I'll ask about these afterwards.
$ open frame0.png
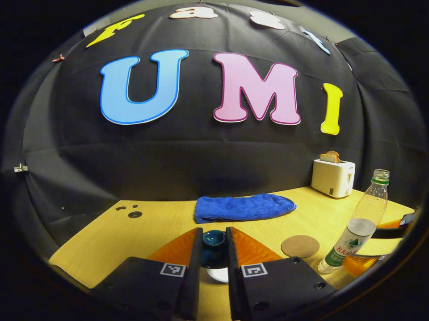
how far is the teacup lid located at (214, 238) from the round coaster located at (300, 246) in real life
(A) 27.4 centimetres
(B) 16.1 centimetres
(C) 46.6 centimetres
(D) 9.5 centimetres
A
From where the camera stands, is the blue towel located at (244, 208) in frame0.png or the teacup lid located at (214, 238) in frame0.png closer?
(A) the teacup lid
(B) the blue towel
A
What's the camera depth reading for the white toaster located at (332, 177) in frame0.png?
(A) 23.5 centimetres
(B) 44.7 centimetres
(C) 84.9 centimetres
B
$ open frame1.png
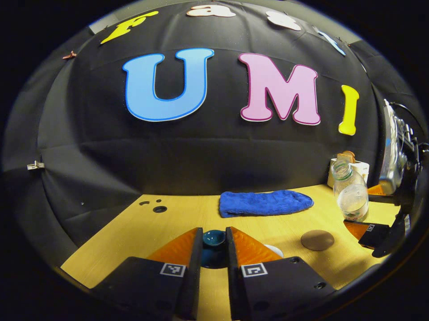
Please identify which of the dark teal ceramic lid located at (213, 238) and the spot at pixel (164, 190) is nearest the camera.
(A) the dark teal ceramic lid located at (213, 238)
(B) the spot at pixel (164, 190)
A
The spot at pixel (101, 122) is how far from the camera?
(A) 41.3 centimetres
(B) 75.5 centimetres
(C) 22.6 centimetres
A
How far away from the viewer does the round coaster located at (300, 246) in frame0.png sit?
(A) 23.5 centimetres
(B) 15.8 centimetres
A
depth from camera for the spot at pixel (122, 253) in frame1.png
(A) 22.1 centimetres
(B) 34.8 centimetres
A
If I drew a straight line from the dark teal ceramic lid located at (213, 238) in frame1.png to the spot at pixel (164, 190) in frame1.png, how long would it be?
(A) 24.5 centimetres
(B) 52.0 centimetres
B
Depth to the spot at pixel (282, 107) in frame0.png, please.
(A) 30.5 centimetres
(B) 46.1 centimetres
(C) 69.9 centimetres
B
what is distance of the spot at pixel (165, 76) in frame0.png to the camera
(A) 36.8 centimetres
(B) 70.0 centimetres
A
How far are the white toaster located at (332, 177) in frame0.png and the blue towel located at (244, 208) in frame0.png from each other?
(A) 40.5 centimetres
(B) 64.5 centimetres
A
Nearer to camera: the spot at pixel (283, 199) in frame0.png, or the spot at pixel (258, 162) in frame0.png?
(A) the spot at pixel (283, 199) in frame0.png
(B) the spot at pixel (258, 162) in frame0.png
A
